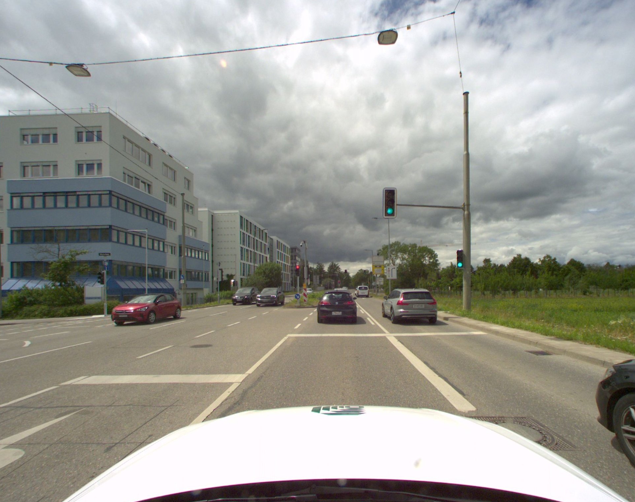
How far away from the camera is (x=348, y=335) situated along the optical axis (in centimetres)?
1005

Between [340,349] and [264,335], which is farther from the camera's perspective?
[264,335]

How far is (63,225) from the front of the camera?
35.9 metres

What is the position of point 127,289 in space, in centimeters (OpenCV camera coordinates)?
(-2045, 426, 3571)

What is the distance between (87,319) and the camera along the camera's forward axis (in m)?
21.2

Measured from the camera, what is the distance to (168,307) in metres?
17.1

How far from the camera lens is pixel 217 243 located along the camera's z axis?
73.9 m

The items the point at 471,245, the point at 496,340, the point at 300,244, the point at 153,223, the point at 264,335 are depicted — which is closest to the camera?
the point at 496,340

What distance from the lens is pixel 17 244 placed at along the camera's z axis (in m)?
36.4

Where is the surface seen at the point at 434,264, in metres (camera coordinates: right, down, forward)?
(27.84, 3.35, 74.65)

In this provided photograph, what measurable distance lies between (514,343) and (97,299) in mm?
29130

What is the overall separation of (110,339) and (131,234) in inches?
1266

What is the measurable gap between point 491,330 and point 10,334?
19.2 m

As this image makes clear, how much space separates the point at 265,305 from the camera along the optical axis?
29.3 meters

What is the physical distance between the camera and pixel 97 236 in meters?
41.0

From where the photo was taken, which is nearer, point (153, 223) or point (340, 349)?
point (340, 349)

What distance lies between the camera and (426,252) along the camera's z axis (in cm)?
7549

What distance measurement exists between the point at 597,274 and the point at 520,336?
197ft

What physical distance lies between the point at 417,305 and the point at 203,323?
9.53m

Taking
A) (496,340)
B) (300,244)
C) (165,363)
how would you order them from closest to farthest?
(165,363), (496,340), (300,244)

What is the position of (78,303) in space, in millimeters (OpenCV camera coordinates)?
(-18367, 4093, 25461)

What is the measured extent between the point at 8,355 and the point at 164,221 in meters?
39.6

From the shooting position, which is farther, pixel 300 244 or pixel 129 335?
pixel 300 244
